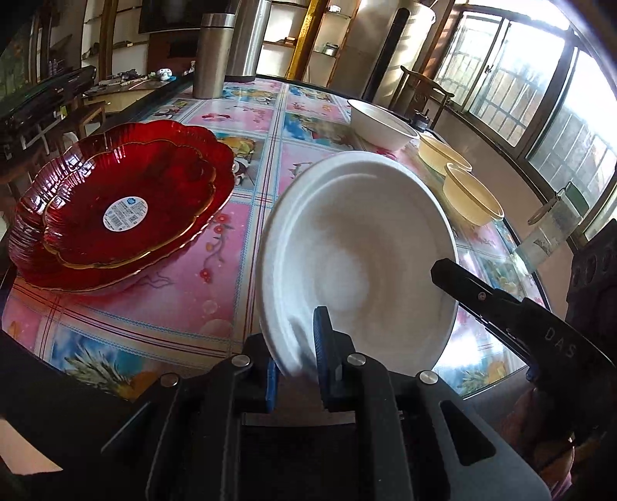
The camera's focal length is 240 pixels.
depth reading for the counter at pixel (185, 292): 14.5 cm
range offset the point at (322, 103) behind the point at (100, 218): 34.8 cm
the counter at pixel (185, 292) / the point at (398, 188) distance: 14.9 cm
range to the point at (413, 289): 14.5 cm
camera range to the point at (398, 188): 12.7 cm
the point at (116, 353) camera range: 10.5 cm
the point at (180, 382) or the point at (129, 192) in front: The point at (180, 382)
